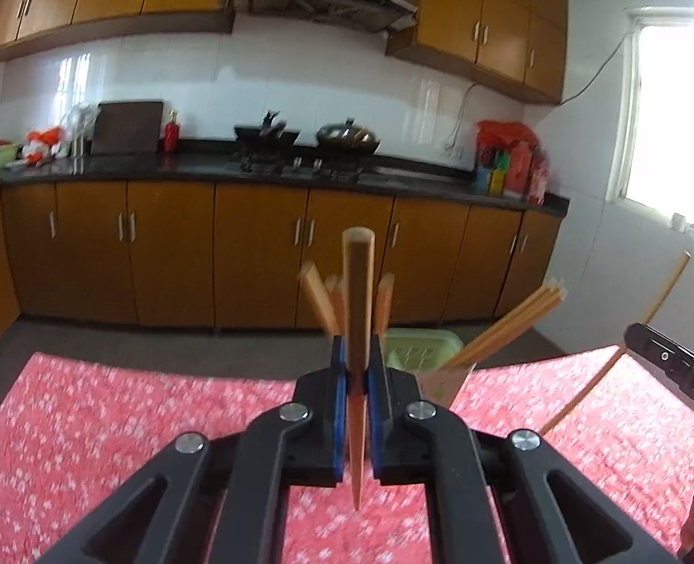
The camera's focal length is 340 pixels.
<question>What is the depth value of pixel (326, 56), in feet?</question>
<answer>It's about 5ft away.</answer>
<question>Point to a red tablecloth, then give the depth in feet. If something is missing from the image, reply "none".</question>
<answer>(137, 426), 1ft</answer>
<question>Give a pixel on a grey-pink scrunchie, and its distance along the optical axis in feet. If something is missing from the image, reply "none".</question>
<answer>none</answer>
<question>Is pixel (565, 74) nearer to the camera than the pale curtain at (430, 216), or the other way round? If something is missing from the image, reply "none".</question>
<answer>none</answer>
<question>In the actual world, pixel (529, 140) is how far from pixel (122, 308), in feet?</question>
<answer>The distance is about 8ft.</answer>
